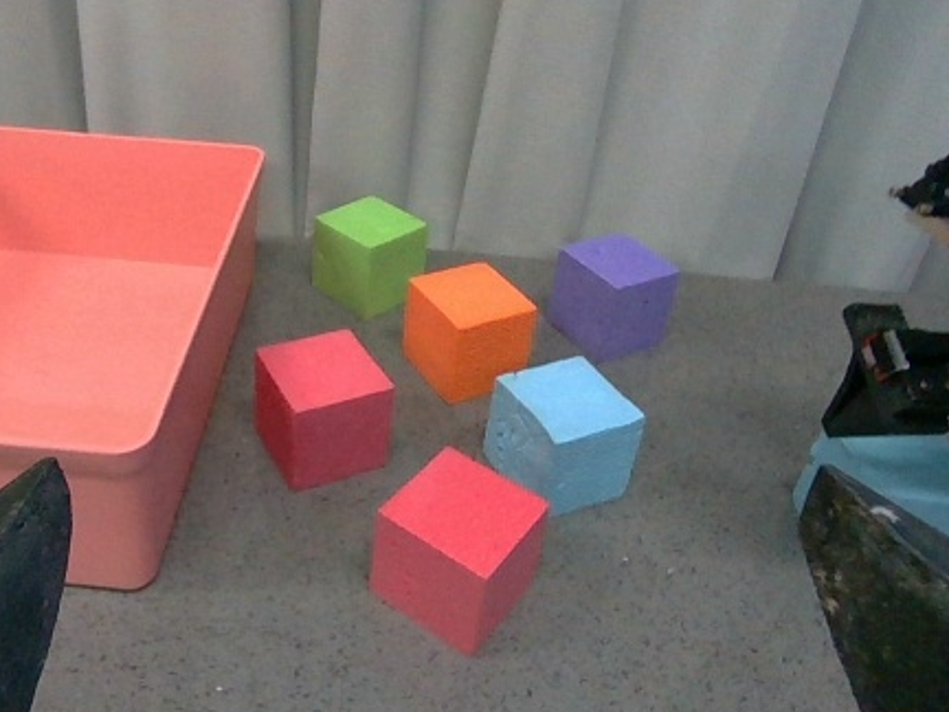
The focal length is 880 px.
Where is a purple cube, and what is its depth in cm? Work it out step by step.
Position in the image: (616, 288)
Opposite edges: (554, 284), (669, 313)
Size in pixels = sqrt((669 - 554)^2 + (313 - 284)^2) = 119 px
Real size: about 8.1 cm
Depth = focal length * real size / size in pixels = 880 * 8.1 / 119 = 59.9 cm
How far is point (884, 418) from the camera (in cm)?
39.9
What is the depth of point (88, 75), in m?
0.67
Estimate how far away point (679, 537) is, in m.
0.47
